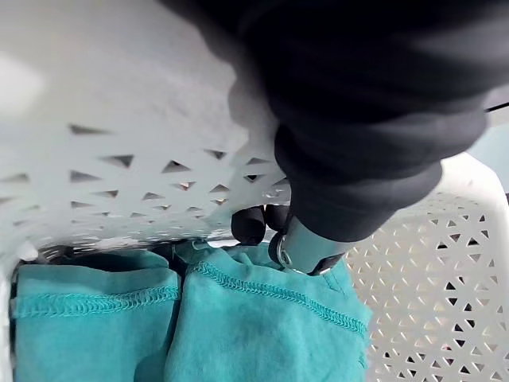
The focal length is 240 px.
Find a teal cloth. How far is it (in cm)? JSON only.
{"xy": [248, 321], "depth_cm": 14.1}
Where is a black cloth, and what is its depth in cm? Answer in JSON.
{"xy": [377, 83], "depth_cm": 4.5}
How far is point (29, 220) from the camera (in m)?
0.086
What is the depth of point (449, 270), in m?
0.187
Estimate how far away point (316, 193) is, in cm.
7.3
